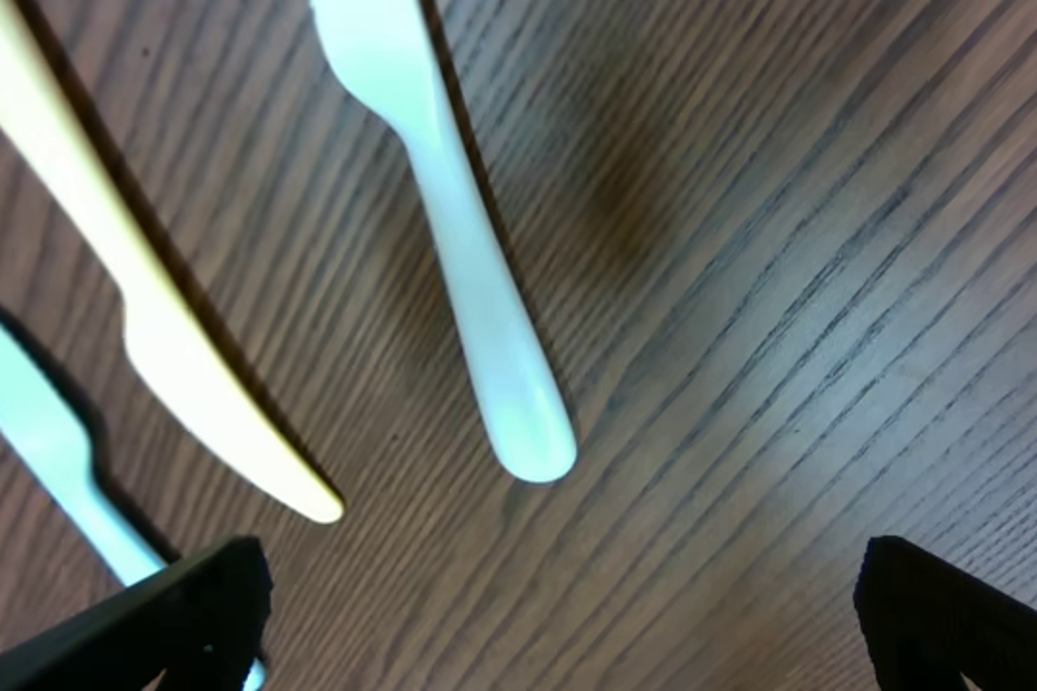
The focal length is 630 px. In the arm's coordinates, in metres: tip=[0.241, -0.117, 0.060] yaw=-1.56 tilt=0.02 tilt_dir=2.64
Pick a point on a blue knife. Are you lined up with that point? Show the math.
Blue knife: pixel (41, 452)
Spot straight below the gripper: (557, 358)
Offset right in the image ≈ -0.142 m
Offset up in the image ≈ -0.028 m
Image right, in the arm's axes = (cos(yaw), sin(yaw)) = (cos(-1.56), sin(-1.56)) = (0.011, -1.000)
Image up, in the arm's axes = (-sin(yaw), cos(yaw)) = (1.000, 0.011)
Move = offset right × image right + offset up × image up = -0.142 × (0.011, -1.000) + (-0.028) × (1.000, 0.011) = (-0.030, 0.142) m
New position = tip + move = (0.241, -0.117) + (-0.030, 0.142) = (0.211, 0.025) m
Distance to move = √((-0.030)² + 0.142²) = 0.145 m
Lined up (within 0.02 m)? 0.145 ≥ 0.02, so no
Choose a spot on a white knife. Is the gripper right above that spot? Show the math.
White knife: pixel (456, 250)
Spot straight below the gripper: (557, 358)
Offset right in the image ≈ -0.023 m
Offset up in the image ≈ 0.030 m
Image right, in the arm's axes = (cos(yaw), sin(yaw)) = (cos(-1.56), sin(-1.56)) = (0.011, -1.000)
Image up, in the arm's axes = (-sin(yaw), cos(yaw)) = (1.000, 0.011)
Move = offset right × image right + offset up × image up = -0.023 × (0.011, -1.000) + 0.030 × (1.000, 0.011) = (0.030, 0.023) m
New position = tip + move = (0.241, -0.117) + (0.030, 0.023) = (0.271, -0.094) m
Distance to move = √(0.030² + 0.023²) = 0.038 m
Lined up (within 0.02 m)? 0.038 ≥ 0.02, so no
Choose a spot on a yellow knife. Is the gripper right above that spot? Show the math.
Yellow knife: pixel (137, 269)
Spot straight below the gripper: (557, 358)
Offset right in the image ≈ -0.099 m
Offset up in the image ≈ 0.025 m
Image right, in the arm's axes = (cos(yaw), sin(yaw)) = (cos(-1.56), sin(-1.56)) = (0.011, -1.000)
Image up, in the arm's axes = (-sin(yaw), cos(yaw)) = (1.000, 0.011)
Move = offset right × image right + offset up × image up = -0.099 × (0.011, -1.000) + 0.025 × (1.000, 0.011) = (0.024, 0.099) m
New position = tip + move = (0.241, -0.117) + (0.024, 0.099) = (0.265, -0.018) m
Distance to move = √(0.024² + 0.099²) = 0.102 m
Lined up (within 0.02 m)? 0.102 ≥ 0.02, so no
